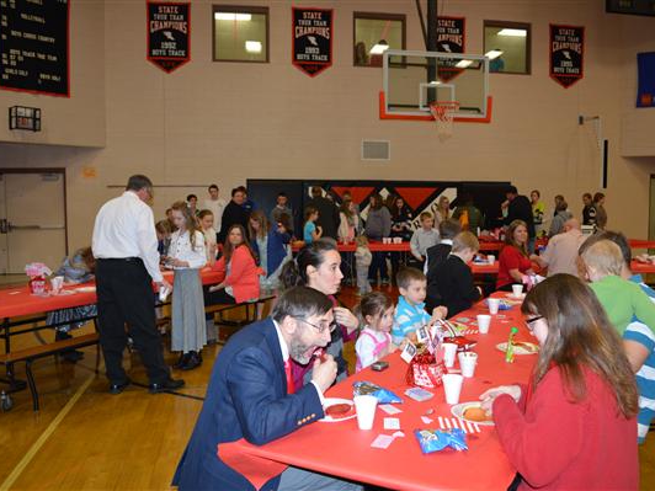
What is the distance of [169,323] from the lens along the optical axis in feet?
22.7

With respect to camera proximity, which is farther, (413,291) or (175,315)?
(175,315)

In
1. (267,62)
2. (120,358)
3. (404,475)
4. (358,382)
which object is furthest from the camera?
(267,62)

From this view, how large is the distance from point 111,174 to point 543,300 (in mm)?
11497

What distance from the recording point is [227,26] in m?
12.3

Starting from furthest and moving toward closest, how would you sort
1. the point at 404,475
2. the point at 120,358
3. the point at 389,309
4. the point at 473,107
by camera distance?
the point at 473,107
the point at 120,358
the point at 389,309
the point at 404,475

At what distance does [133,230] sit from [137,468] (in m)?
1.96

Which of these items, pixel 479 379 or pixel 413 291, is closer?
pixel 479 379

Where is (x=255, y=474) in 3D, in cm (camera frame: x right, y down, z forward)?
(-25, 79, 207)

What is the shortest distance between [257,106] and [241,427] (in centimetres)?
1107

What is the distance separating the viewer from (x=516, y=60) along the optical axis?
13.3m

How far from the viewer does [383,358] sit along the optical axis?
319 cm

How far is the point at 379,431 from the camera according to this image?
218 cm

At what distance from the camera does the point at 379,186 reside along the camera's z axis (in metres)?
12.9

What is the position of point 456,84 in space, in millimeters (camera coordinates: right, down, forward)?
(2094, -2624, 9682)

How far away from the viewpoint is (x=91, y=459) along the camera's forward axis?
3.85 m

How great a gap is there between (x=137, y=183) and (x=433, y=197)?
889 centimetres

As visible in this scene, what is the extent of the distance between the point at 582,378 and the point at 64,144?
1145 cm

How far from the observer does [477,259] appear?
26.3 ft

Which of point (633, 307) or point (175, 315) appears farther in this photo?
point (175, 315)

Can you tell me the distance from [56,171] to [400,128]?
7.20 m

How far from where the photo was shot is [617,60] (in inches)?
541

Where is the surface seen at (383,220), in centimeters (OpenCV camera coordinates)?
(106, -47, 1128)
